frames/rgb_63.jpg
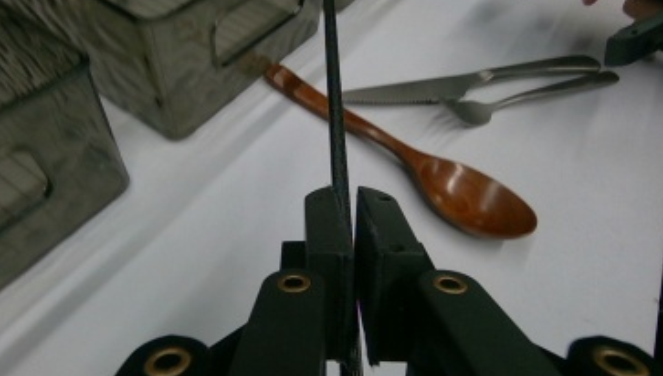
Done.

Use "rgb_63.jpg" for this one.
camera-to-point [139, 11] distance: 0.282 m
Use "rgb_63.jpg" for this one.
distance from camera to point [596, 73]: 0.319 m
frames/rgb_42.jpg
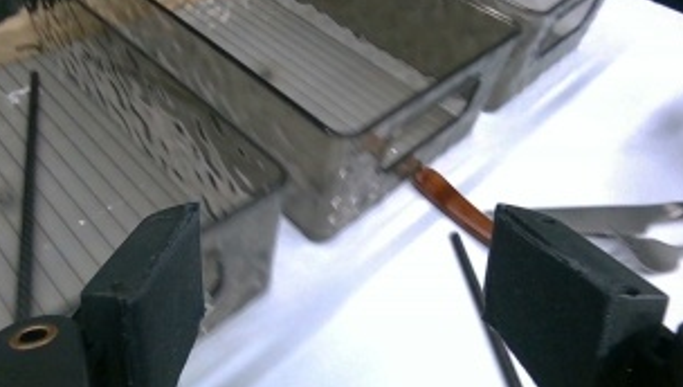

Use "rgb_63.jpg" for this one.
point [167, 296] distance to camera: 0.176 m
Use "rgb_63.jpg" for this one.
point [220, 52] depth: 0.210 m
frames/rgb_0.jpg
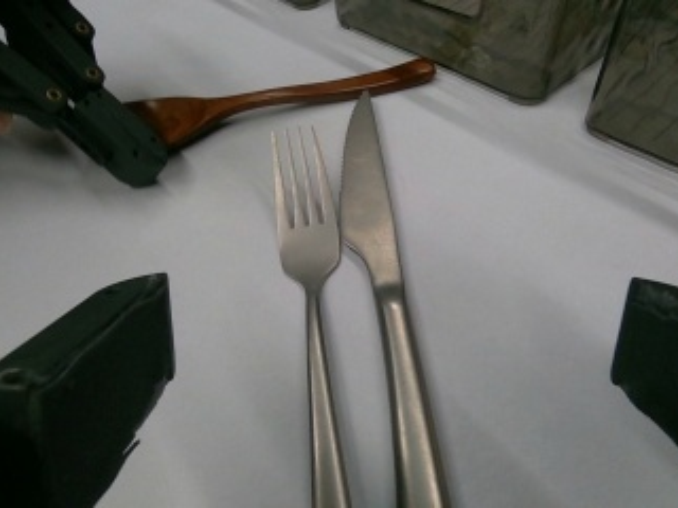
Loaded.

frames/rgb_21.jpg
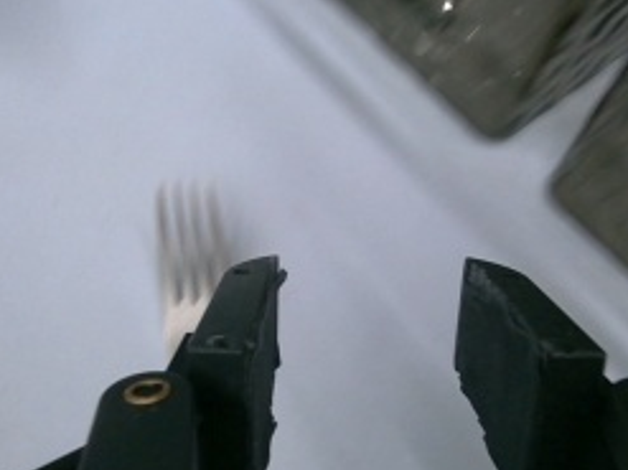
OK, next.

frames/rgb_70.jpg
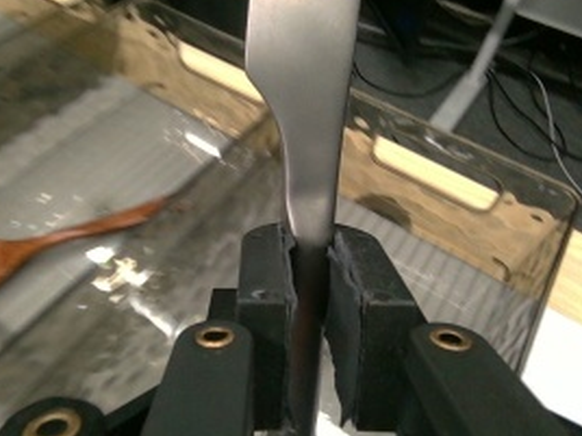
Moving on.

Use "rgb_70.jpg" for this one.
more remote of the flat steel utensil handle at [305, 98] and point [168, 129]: point [168, 129]
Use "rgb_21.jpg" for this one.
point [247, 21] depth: 0.243 m
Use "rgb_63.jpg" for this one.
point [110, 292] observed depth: 0.172 m
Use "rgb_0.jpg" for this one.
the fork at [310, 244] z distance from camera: 0.177 m
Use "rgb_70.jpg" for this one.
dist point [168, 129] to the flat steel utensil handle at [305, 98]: 0.295 m
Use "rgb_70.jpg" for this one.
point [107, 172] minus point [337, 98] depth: 0.245 m
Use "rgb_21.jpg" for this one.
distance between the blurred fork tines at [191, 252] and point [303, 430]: 0.073 m
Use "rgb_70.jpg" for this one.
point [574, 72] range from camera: 1.612 m
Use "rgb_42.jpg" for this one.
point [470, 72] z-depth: 0.259 m
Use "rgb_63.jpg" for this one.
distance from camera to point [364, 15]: 0.324 m
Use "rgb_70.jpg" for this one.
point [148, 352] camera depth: 0.255 m
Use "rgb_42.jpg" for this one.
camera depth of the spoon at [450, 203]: 0.284 m
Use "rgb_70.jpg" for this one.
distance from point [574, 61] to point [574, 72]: 0.036 m
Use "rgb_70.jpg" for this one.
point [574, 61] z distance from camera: 1.615 m
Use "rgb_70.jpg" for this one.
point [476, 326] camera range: 0.286 m
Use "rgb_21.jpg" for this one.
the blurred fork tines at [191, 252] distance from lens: 0.197 m
